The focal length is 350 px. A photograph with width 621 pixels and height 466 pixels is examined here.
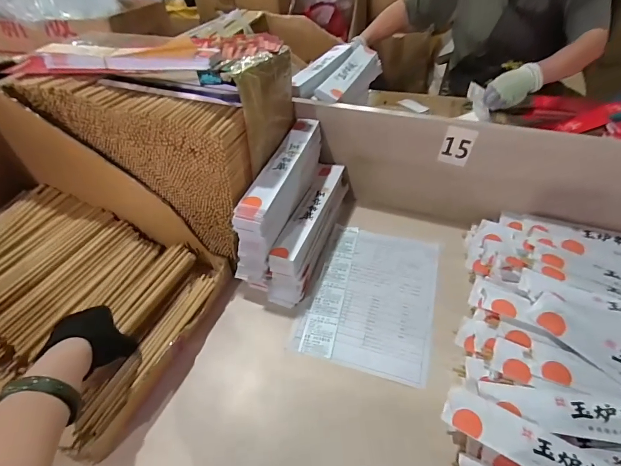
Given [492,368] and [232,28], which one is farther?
[232,28]

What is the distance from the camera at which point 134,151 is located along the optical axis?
536 mm

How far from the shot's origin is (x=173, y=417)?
44.9cm

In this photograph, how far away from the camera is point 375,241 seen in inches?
26.55

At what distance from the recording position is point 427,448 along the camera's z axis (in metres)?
0.405

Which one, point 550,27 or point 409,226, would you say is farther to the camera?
point 550,27

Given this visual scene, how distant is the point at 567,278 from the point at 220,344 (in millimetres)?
520

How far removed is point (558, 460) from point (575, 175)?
0.762m

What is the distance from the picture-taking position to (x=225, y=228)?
1.847 feet

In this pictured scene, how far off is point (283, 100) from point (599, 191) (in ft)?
2.579

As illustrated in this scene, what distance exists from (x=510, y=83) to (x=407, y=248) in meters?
0.532

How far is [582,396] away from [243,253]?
464 millimetres

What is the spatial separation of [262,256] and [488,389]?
34.5 centimetres

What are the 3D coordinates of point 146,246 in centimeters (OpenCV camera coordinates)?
(-29.1, 2.4, 60.7)

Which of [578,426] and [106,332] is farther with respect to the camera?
[106,332]

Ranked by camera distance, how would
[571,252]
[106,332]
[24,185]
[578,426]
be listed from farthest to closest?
[24,185] → [571,252] → [106,332] → [578,426]

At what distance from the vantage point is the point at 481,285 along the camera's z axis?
0.504m

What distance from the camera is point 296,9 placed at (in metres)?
1.475

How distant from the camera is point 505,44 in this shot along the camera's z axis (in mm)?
1067

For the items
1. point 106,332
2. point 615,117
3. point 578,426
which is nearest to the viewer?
point 578,426

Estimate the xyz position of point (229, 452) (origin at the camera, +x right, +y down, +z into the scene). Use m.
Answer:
(-0.098, 0.265, 0.414)

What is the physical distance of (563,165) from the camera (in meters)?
0.900

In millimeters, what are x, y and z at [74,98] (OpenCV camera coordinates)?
(-362, -206, 526)
